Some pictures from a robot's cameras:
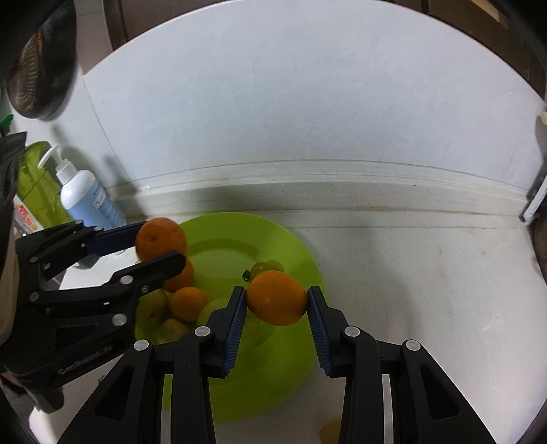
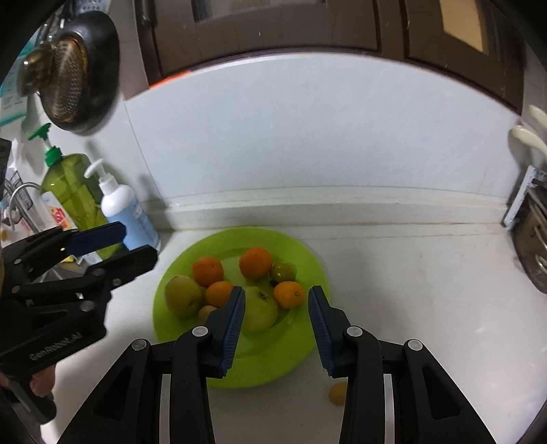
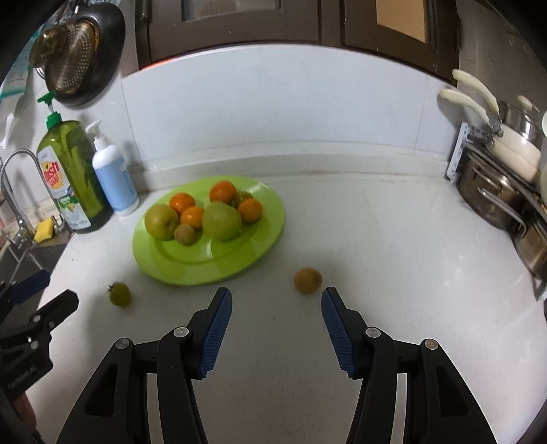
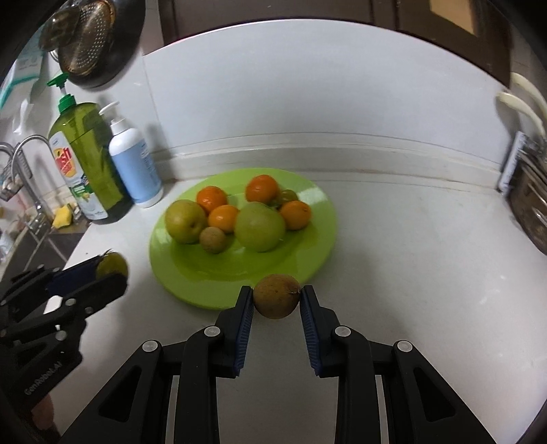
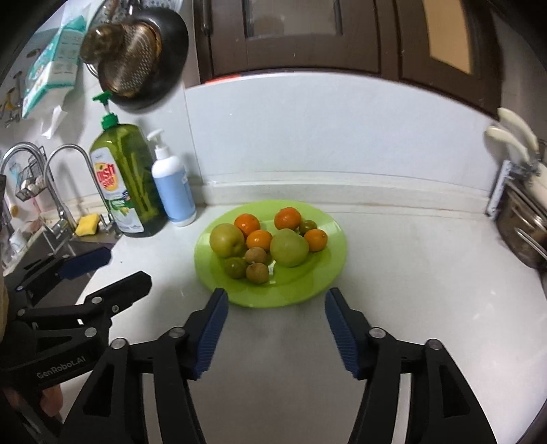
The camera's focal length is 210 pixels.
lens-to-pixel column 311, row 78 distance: 272 millimeters.
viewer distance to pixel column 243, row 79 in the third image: 274 millimeters.
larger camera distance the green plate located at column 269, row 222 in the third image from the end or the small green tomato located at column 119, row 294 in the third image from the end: The green plate.
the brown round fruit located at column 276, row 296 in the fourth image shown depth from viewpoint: 109 millimeters.
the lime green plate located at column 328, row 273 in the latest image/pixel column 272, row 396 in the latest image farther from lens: The lime green plate located at column 328, row 273 in the latest image.
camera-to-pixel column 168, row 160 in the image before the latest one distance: 331 millimeters.
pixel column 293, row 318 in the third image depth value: 195 millimeters.
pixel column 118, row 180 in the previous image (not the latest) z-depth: 278 millimeters.
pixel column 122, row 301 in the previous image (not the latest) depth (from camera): 190 millimeters.
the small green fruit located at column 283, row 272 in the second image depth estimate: 244 millimeters.
